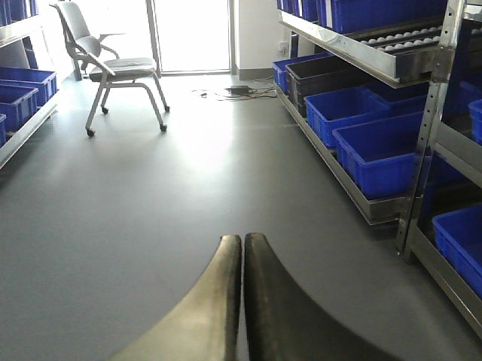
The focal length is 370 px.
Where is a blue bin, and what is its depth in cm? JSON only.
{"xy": [347, 107], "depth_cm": 214.5}
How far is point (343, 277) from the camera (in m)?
1.393
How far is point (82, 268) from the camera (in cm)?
148.7
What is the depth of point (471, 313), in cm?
107.6
